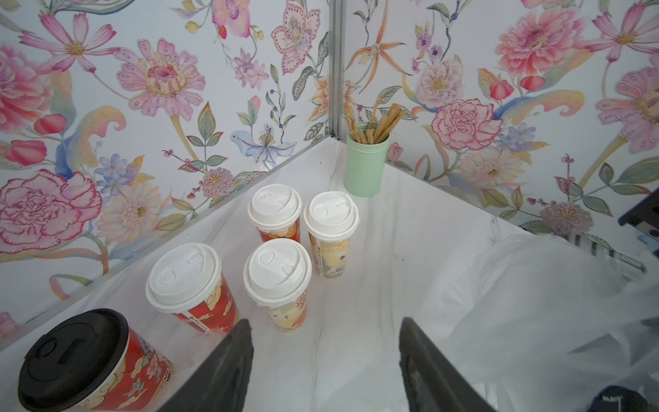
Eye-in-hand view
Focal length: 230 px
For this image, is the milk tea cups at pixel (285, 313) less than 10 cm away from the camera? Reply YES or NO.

NO.

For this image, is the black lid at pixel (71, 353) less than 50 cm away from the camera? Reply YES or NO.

YES.

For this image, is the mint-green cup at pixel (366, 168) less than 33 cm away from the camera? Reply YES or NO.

NO.

